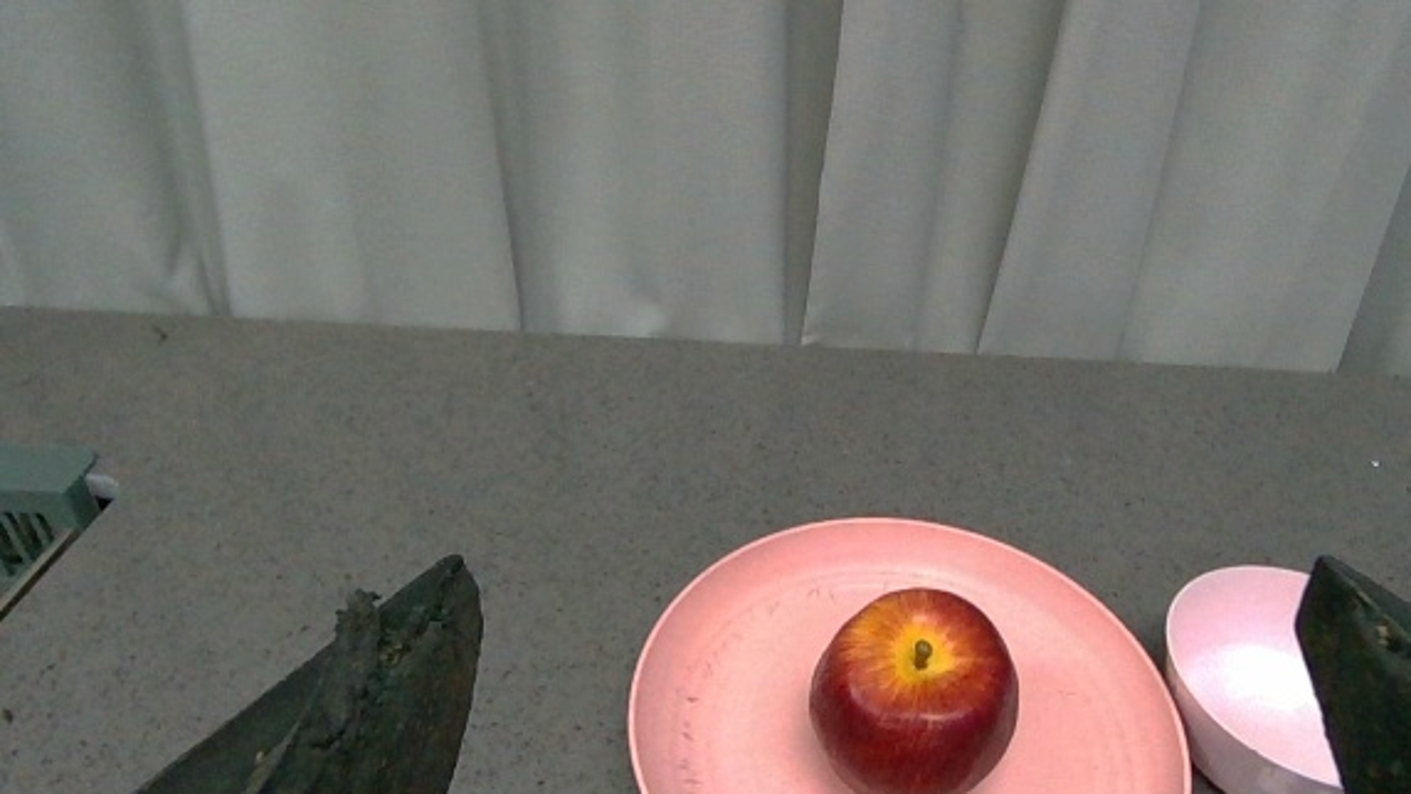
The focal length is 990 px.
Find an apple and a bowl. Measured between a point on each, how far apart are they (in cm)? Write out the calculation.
Apple: pixel (913, 684), depth ≈ 35.8 cm
Bowl: pixel (1274, 775), depth ≈ 38.4 cm
Offset across the image ≈ 15.2 cm
Depth offset = 38.4 − 35.8 = 2.6 cm
Distance = √(offset across the image² + depth offset²) = √(15.2² + 2.6²) = 15.4 cm
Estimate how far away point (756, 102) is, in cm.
60.6
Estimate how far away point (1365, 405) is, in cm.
68.7
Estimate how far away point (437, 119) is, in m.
0.61
